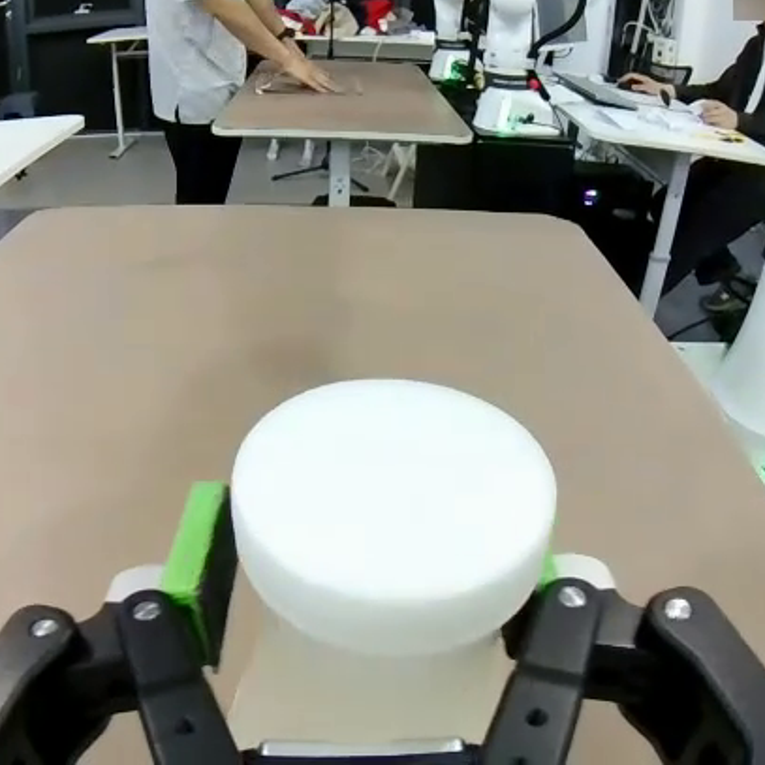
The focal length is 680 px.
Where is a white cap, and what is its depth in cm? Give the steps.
Pixel: (395, 500)
Edges: (234, 517), (553, 517)
Apparent size = 553 - 234 = 319 px
Real size ≈ 4.7 cm
Distance = focal length · real size / apparent size = 680 · 4.7 / 319 = 10.0 cm
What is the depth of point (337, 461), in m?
0.10
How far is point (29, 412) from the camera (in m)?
0.39
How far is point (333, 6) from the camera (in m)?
3.32
